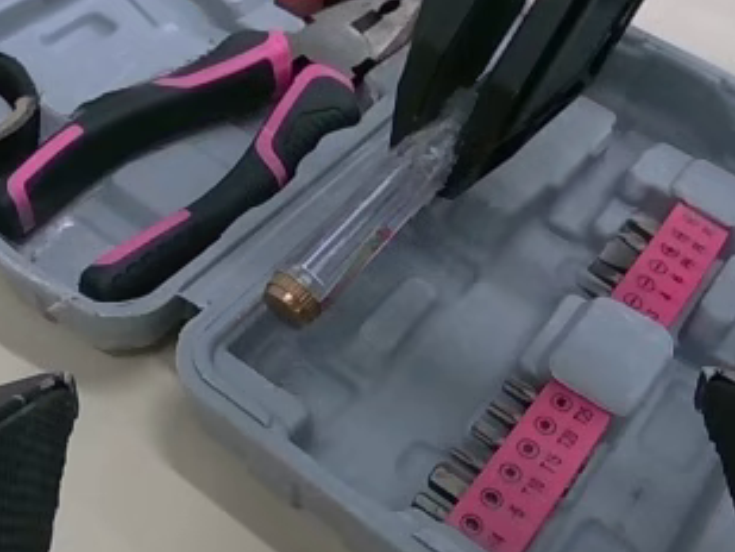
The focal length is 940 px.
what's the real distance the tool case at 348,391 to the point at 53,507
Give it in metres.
0.12 metres
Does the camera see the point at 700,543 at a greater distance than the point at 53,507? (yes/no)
Yes
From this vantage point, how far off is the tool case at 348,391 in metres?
0.21 metres
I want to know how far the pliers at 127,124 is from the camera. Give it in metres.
0.25 metres
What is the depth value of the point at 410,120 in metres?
0.22 metres
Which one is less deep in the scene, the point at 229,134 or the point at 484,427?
The point at 484,427
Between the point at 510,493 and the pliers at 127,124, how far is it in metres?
0.14 metres
